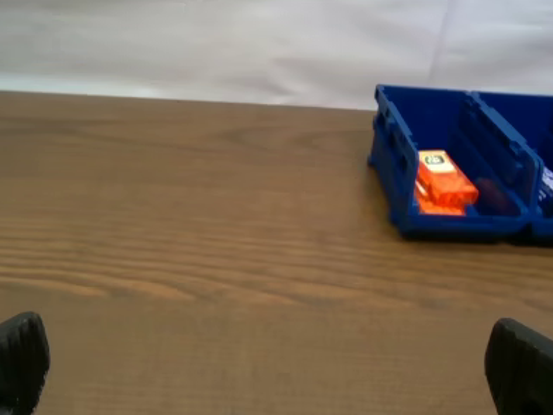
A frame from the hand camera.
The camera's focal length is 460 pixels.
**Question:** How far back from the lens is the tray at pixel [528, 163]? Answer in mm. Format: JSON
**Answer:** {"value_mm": 360}

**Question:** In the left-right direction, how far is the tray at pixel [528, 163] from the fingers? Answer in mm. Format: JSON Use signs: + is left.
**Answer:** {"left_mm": -198}

